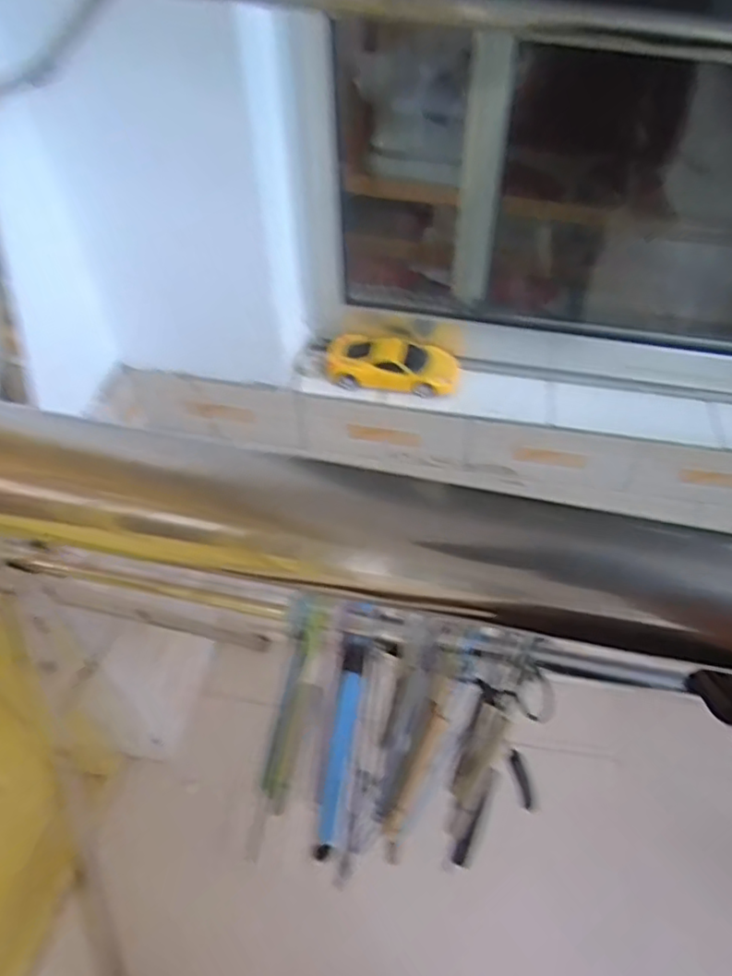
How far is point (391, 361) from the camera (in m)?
0.908
